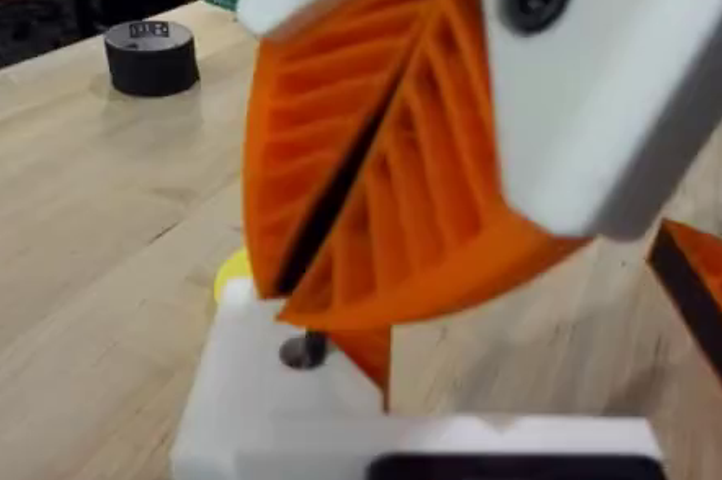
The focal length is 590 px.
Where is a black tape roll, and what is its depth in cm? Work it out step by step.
Position in the image: (149, 46)
Endpoints: (108, 64), (195, 52)
Size in pixels = √((195 − 108)² + (64 − 52)²) = 88 px
True size ≈ 8.2 cm
Depth = focal length × true size ÷ size in pixels = 590 × 8.2 ÷ 88 = 55.0 cm
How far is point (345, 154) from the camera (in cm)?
13.4
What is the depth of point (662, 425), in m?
0.333
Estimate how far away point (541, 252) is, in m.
0.103
